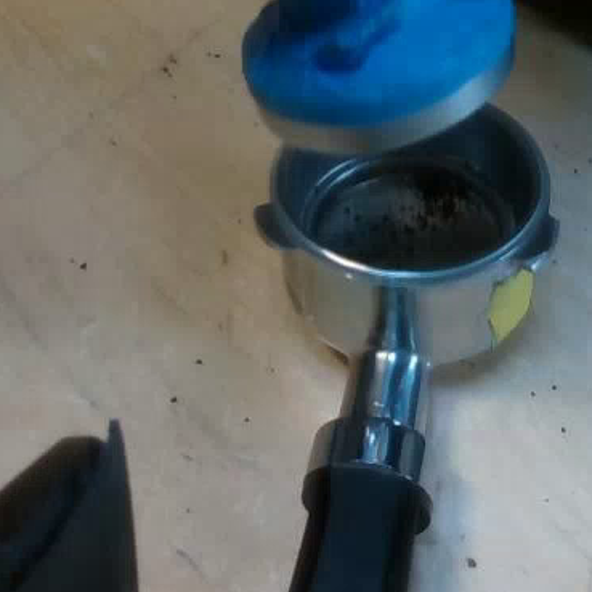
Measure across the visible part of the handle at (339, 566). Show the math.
Physical span: about 2.0 cm
Opposite edges: (298, 558), (407, 579)
Span in pixels = sqrt((407 - 298)^2 + (579 - 558)^2) = 111 px
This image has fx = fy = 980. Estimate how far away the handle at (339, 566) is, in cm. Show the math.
Distance from the camera = focal length * physical span / span in pixels = 980 * 2.0 / 111 = 17.7 cm
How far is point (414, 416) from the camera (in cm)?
20.0
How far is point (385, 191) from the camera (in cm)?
23.3
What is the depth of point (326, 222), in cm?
22.8
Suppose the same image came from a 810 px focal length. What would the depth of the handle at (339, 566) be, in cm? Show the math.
Distance from the camera = focal length * physical span / span in pixels = 810 * 2.0 / 111 = 14.6 cm
